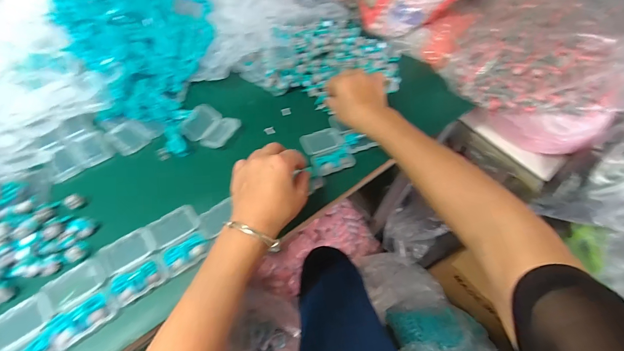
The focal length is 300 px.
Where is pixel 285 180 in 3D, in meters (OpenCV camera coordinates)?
(-0.027, 0.005, 0.312)

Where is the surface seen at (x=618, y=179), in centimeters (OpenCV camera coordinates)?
(56.7, 0.7, 56.1)

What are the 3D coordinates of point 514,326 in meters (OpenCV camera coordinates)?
(0.181, 0.135, 0.271)

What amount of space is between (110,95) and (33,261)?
0.807ft

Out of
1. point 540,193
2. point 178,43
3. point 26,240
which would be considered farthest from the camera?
point 540,193

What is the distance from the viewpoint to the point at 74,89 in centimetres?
44.6

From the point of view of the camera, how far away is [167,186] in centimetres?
42.1

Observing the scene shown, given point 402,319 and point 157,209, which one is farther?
point 402,319

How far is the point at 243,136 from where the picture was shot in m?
0.47

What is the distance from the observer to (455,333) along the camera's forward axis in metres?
0.89

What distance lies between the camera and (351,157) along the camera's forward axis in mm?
456

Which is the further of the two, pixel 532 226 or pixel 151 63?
pixel 151 63

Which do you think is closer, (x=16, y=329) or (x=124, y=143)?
(x=16, y=329)

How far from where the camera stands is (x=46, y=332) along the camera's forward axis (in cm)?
30.6

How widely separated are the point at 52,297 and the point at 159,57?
35.9 centimetres

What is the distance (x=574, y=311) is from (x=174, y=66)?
22.48 inches

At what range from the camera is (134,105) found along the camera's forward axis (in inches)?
18.31

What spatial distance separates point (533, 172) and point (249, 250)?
1.936 ft

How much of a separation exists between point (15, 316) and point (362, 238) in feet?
3.01

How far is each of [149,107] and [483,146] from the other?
2.048 ft

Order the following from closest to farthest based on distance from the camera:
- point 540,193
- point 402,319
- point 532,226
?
point 532,226 < point 540,193 < point 402,319

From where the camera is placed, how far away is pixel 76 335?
31.3 cm

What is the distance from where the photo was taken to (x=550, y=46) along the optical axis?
511mm
